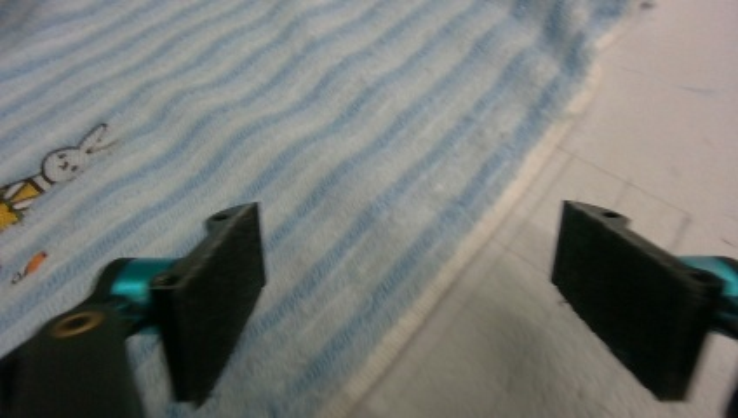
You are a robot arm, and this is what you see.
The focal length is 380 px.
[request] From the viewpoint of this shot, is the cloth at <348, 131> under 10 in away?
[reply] Yes
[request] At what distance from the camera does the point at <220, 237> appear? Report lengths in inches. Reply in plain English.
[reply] 3.1 in.
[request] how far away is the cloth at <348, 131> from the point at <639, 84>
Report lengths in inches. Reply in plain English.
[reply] Around 4.8 in, point to point.
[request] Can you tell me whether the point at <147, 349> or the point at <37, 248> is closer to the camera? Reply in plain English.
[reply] Pretty sure it's the point at <147, 349>.
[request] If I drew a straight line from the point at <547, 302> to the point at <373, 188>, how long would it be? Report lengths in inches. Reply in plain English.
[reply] My estimate is 2.5 in.
